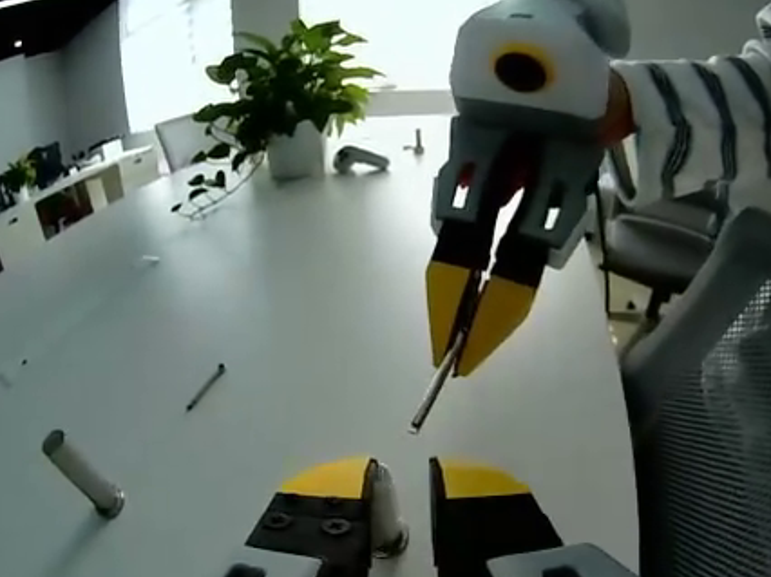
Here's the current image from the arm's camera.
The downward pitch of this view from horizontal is 31 degrees.
